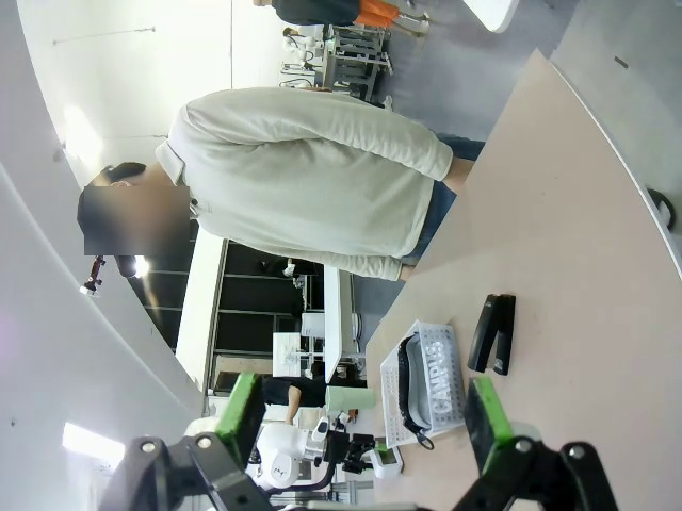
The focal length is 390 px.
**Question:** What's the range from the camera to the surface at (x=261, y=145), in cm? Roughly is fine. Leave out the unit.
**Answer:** 82

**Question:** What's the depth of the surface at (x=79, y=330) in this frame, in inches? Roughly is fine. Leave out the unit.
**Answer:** 85

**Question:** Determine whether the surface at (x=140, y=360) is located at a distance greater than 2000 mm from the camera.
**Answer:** yep

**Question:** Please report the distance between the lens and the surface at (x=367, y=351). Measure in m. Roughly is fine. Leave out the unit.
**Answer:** 1.38

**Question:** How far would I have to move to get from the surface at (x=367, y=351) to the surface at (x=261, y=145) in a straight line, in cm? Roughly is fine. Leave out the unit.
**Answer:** 86

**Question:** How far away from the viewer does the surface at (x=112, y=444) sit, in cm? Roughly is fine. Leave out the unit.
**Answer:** 237

